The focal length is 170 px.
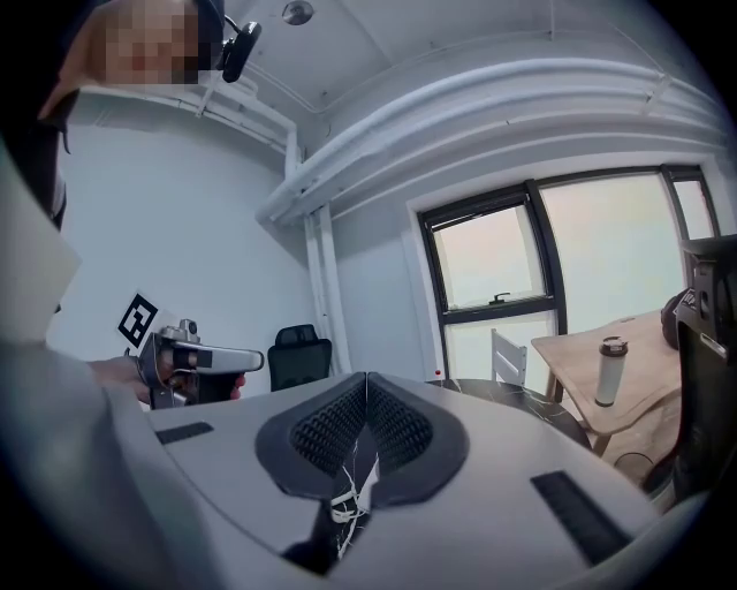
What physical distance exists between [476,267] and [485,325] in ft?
1.50

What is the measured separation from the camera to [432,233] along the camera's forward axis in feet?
4.46

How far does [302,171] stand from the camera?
951 millimetres

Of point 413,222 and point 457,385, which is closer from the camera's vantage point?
point 457,385

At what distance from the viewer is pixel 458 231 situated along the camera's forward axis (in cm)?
128.8

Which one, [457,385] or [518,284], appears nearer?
[457,385]

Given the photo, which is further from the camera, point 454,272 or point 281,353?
point 454,272

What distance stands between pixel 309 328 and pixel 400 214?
3.650ft

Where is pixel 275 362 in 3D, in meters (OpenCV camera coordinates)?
(-0.703, 0.542, 1.168)

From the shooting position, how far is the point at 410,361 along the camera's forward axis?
3.934 ft

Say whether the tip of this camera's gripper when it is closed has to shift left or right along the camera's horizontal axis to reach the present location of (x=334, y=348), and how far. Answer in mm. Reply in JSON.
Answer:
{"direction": "left", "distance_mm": 262}

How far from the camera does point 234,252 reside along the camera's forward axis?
113.4 centimetres

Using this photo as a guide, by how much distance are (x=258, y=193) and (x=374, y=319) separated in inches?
61.47

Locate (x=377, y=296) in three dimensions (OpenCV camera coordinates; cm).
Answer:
(6.2, 4.7, 133.2)

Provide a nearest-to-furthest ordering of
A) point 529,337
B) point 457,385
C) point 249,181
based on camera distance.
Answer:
1. point 457,385
2. point 529,337
3. point 249,181

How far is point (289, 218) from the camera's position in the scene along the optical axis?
4.660ft

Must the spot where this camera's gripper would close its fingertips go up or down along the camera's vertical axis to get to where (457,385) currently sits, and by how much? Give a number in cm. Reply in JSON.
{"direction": "down", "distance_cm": 36.7}

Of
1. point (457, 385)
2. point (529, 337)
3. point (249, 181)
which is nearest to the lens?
point (457, 385)

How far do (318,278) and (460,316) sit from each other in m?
1.18

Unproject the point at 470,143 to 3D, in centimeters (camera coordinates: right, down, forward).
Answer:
(68.0, -98.8, 86.0)

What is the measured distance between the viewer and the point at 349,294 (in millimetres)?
1470

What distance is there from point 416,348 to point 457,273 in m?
0.69

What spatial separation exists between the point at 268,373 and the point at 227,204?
4.565ft

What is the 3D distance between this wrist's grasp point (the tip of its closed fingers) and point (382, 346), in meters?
1.27

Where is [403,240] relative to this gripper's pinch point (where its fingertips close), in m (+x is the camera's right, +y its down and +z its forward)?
(0.252, -0.412, 1.090)

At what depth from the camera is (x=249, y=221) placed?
4.113 feet

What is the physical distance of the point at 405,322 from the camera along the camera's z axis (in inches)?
47.79
